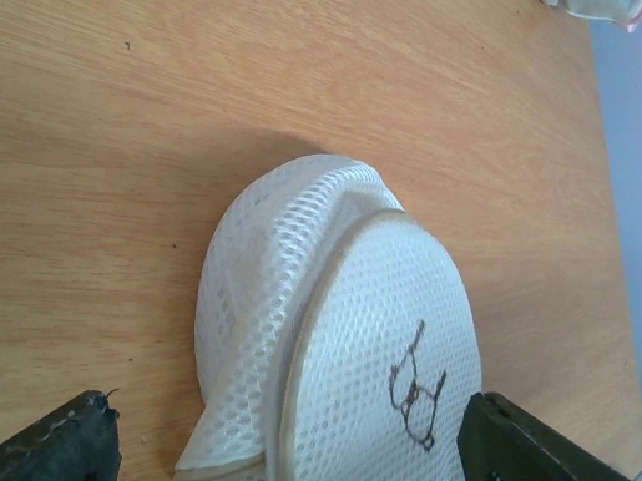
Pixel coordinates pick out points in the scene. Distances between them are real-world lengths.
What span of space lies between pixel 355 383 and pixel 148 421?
0.079 m

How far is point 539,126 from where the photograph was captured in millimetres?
514

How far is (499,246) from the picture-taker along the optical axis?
1.334 ft

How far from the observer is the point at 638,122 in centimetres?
68.7

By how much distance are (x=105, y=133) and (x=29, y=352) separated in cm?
8.1

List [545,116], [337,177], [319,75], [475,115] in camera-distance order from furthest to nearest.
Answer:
[545,116] → [475,115] → [319,75] → [337,177]

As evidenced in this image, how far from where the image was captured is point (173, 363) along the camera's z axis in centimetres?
18.4

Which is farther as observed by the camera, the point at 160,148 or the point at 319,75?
the point at 319,75

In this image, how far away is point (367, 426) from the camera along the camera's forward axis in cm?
15.5

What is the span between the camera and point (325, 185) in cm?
17.7

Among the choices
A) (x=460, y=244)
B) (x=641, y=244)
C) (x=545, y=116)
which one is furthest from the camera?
(x=641, y=244)

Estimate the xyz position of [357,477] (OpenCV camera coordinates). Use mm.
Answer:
(11, 73, 150)

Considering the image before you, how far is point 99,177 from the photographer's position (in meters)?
0.172

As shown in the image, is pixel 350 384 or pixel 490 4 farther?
pixel 490 4

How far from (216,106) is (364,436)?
14.9 cm

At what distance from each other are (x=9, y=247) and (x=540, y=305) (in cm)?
42.9

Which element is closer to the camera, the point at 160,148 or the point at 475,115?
the point at 160,148

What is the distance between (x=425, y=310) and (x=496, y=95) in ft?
1.049

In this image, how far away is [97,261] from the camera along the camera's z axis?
0.168m

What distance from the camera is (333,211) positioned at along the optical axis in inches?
6.82

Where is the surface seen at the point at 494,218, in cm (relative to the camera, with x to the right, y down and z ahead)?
(14.0, -1.8, 40.6)

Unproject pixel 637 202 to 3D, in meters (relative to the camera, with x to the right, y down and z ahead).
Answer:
(0.425, -0.051, 0.683)

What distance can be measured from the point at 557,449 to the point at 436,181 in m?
0.288
